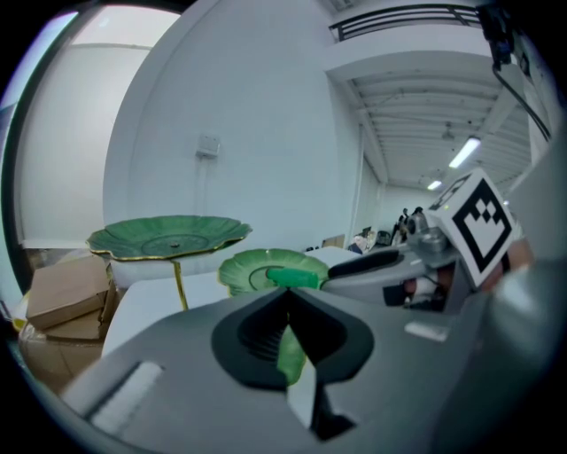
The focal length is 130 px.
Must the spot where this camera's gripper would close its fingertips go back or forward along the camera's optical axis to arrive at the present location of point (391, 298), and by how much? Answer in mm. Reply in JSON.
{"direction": "back", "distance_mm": 26}

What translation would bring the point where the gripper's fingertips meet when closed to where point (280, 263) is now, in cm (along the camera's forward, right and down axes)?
(18.2, -1.7, 4.1)

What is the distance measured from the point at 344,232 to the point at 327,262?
1158 millimetres

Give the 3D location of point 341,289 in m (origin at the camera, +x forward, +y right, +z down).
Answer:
(0.114, 0.055, 0.065)

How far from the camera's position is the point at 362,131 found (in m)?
1.656

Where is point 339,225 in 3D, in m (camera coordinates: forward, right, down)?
(1.528, 0.663, 0.045)

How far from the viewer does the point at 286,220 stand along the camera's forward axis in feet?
2.805

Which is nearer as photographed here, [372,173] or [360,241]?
[360,241]

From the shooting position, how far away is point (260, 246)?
735 millimetres

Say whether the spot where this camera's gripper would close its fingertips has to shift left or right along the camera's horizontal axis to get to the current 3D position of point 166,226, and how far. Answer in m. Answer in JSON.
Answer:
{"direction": "left", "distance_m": 0.174}

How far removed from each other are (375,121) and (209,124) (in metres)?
2.557

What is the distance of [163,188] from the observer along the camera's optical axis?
0.371 meters

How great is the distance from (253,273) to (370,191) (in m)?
4.060

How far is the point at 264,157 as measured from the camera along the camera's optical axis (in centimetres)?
65.0

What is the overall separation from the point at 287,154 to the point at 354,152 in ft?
4.443

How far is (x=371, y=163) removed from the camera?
290.7 centimetres

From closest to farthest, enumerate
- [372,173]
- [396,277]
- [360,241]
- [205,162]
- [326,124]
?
[396,277]
[205,162]
[326,124]
[360,241]
[372,173]

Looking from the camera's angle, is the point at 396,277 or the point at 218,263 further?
the point at 218,263

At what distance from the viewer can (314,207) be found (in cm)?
106.0

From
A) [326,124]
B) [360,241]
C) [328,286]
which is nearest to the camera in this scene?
[328,286]

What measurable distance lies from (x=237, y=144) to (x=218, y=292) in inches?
23.52

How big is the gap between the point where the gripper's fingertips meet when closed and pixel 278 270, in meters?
0.111

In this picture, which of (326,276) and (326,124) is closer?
(326,276)

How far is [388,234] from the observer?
4310 millimetres

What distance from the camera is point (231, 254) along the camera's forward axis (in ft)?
2.026

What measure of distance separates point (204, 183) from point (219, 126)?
0.830ft

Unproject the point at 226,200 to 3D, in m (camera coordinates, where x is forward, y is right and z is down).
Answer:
(0.559, -0.256, -0.093)
